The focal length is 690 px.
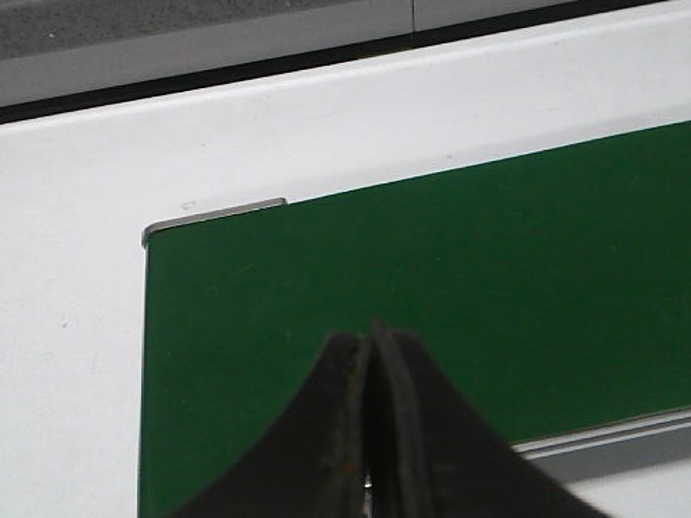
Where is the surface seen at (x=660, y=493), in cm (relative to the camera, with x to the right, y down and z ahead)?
(15.0, 11.1, 33.4)

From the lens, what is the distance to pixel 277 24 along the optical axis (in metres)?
0.50

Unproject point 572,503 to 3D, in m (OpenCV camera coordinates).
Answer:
(0.021, 0.022, 0.065)

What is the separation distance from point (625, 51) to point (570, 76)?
0.05 meters

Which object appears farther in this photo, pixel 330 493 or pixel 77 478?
pixel 77 478

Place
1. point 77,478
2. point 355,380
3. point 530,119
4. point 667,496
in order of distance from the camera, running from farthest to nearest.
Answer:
point 530,119 → point 77,478 → point 667,496 → point 355,380

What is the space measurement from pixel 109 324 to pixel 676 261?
1.047ft

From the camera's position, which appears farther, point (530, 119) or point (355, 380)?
point (530, 119)

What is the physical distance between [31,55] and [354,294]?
1.070 ft

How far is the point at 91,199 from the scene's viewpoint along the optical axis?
1.598 ft

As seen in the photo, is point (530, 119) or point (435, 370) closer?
point (435, 370)

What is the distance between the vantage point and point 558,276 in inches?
12.83

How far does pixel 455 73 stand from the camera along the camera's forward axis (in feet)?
1.67

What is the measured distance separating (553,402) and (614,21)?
34.9 centimetres

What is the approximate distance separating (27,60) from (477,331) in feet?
1.28

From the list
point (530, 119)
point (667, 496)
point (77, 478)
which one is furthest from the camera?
point (530, 119)

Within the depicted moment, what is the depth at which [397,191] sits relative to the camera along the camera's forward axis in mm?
367

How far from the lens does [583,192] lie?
1.147 feet

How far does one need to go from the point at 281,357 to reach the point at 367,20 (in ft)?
0.97

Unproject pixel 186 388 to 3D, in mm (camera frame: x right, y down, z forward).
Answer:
(-73, 59, 323)

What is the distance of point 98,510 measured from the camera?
366 millimetres

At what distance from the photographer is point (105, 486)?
14.68 inches

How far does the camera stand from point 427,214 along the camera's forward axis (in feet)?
1.17
